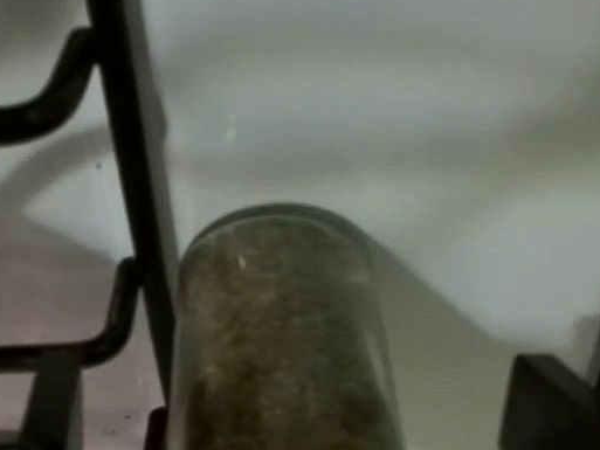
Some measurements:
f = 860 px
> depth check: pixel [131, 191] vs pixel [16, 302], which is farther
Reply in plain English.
pixel [16, 302]
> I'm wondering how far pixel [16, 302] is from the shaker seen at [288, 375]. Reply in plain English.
I get 11.5 centimetres.
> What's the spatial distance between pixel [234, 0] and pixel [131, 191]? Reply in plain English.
Best guess: 4.6 centimetres.
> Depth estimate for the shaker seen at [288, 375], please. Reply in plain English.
Maybe 14.8 centimetres.
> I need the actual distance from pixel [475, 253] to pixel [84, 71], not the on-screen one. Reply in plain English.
Just about 9.9 centimetres.
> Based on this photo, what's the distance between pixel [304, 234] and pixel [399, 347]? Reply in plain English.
approx 5.5 centimetres
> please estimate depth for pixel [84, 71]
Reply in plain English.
I'd estimate 15.6 centimetres.
